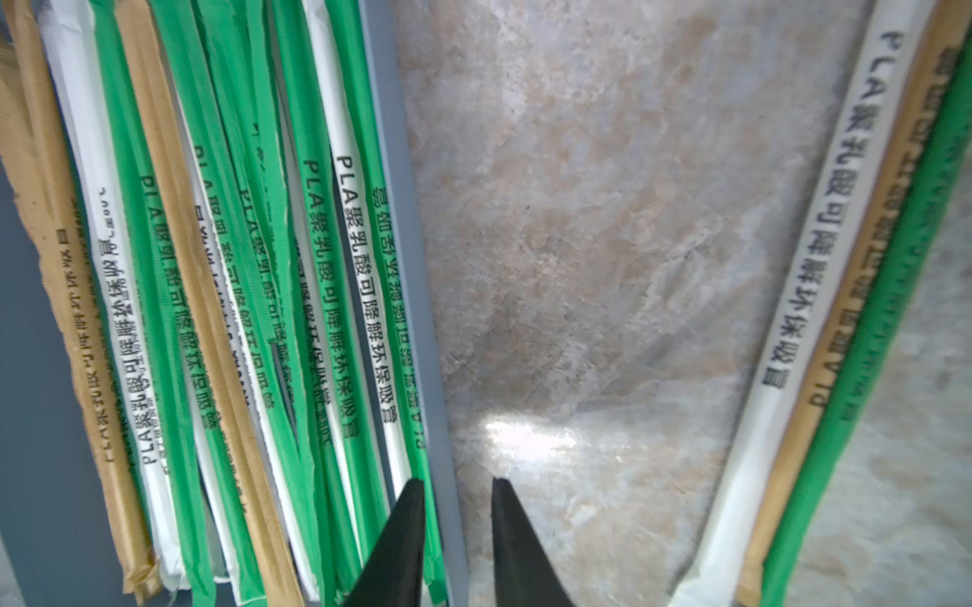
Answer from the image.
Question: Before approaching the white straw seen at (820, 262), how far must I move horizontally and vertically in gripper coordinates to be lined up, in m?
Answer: right: 0.098 and up: 0.055

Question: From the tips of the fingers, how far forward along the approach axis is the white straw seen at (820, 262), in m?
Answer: 0.029

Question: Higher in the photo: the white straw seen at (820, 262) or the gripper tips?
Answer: the white straw seen at (820, 262)

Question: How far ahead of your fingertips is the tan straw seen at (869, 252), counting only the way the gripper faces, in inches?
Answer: 1.1

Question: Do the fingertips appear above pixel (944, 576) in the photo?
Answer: yes

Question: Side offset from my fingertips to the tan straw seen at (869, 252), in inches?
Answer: right: 4.3

